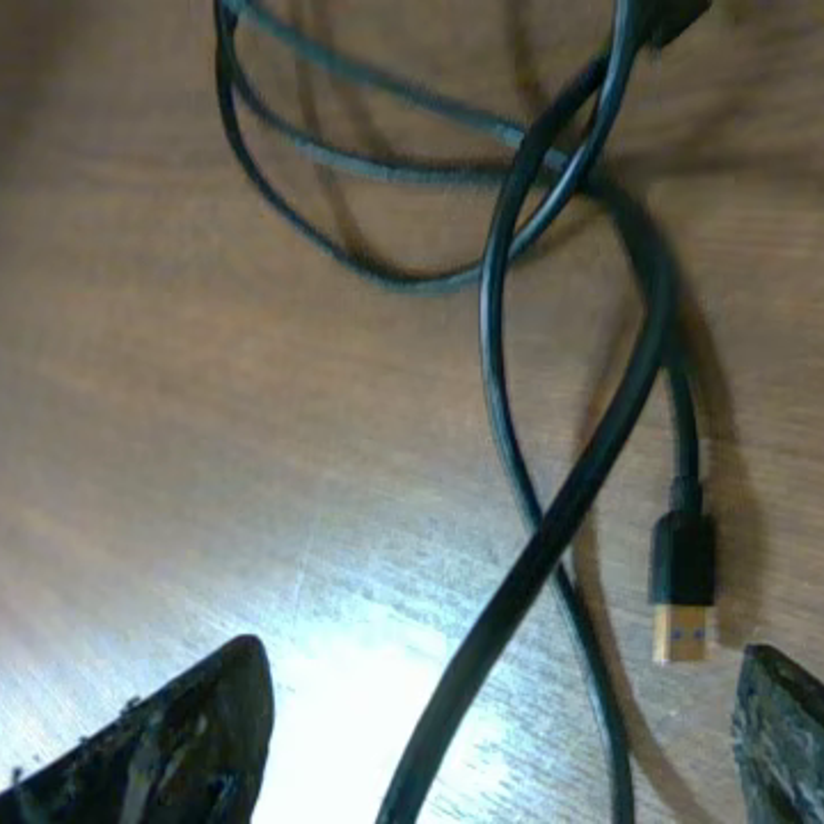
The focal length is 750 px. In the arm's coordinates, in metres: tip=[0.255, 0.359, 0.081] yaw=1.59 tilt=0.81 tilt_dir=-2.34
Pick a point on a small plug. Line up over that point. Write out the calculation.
Small plug: at (685, 559)
Where the gripper would land: (750, 602)
Gap right in the picture ~ -0.012 m
Gap up in the picture ~ 0.009 m
Picture right, in the arm's axes = (cos(yaw), sin(yaw)) = (cos(1.59), sin(1.59)) = (-0.019, 1.000)
Picture up, in the arm's axes = (-sin(yaw), cos(yaw)) = (-1.000, -0.019)
Move = gap right * picture right + gap up * picture up = -0.012 * (-0.019, 1.000) + 0.009 * (-1.000, -0.019) = (-0.009, -0.012) m
Goal = tip + move = (0.255, 0.359) + (-0.009, -0.012) = (0.246, 0.347) m
Distance to move = sqrt((-0.009)**2 + (-0.012)**2) = 0.015 m
Lined up already (within 0.02 m)? 0.015 < 0.02, so yes
